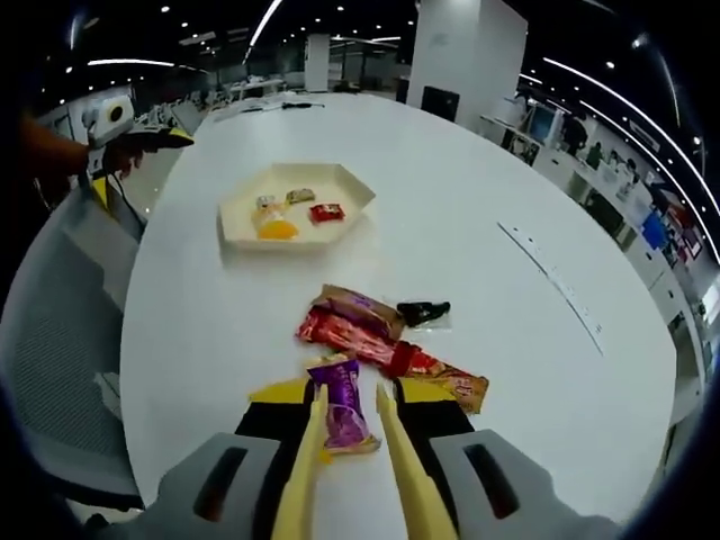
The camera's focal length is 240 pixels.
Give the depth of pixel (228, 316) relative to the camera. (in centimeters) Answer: Somewhere near 20.8cm.
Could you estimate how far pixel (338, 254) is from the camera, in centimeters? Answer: Looks like 27.1cm.
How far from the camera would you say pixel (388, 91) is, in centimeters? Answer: I'd estimate 468.2cm.
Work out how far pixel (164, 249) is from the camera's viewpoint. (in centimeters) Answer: Close to 26.0cm.
